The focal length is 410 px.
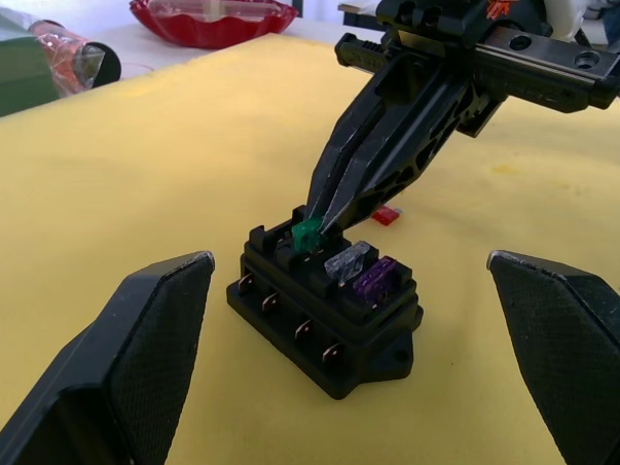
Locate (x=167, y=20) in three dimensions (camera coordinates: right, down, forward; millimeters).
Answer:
(-191, -284, 537)

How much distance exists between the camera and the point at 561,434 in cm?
7.3

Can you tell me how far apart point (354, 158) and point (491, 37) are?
0.061 metres

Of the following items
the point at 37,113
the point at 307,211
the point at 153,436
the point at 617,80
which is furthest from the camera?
the point at 37,113

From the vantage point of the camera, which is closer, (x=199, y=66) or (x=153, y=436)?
(x=153, y=436)

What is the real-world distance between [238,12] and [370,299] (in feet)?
2.012

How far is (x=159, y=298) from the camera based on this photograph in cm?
7.2

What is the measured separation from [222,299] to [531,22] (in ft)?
0.524

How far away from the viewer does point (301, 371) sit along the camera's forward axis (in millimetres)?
146

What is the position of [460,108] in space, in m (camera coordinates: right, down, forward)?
(0.055, -0.046, 0.148)

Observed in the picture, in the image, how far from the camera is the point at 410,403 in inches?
5.42

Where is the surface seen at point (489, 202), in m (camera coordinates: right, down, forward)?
(0.110, -0.019, 0.248)

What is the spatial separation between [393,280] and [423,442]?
0.173 feet

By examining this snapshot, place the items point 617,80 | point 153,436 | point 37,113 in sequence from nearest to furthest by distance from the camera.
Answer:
point 153,436, point 617,80, point 37,113

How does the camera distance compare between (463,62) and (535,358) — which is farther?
(463,62)

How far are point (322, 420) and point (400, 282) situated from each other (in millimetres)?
53

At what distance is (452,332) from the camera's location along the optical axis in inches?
6.44

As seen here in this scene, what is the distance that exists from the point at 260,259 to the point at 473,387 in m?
0.091

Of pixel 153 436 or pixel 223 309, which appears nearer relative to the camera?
pixel 153 436

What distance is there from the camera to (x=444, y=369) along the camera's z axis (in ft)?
0.489

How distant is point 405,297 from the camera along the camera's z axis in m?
0.144

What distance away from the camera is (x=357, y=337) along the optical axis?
135 millimetres

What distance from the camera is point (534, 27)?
0.481ft
